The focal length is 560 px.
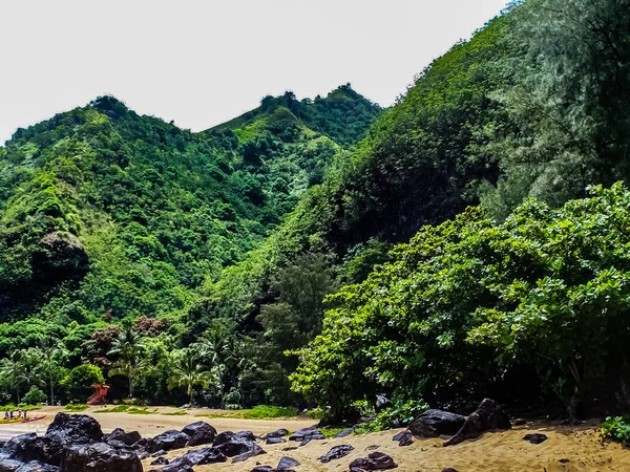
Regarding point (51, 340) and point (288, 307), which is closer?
point (288, 307)

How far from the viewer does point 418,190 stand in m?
50.8

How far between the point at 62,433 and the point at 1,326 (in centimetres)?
6436

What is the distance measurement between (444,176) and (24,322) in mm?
60610

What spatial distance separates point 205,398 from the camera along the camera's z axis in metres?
52.6

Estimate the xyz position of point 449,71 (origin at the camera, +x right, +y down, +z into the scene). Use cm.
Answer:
(1470, -1790, 6050)

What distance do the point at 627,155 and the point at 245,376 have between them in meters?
31.3

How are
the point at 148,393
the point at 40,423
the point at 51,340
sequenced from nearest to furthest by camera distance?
the point at 40,423
the point at 148,393
the point at 51,340

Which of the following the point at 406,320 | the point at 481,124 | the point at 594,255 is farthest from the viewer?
the point at 481,124

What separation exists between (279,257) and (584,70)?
141 feet

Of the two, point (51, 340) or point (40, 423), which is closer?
point (40, 423)

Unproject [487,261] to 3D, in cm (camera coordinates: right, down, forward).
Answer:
(434, 65, 1396)

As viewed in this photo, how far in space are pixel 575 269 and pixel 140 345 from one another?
2083 inches

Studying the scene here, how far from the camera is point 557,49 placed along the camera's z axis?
64.4 feet

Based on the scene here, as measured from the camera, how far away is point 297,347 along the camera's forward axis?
38.3 metres

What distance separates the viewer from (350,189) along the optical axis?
189ft

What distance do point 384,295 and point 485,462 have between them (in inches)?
304

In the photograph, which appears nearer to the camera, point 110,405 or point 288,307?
point 288,307

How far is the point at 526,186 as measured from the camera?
21.9m

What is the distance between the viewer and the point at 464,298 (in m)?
13.6

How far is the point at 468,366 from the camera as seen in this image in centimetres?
1480

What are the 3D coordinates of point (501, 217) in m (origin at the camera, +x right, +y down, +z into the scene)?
(7.73, -0.76, 23.02)

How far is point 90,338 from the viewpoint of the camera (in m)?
68.6
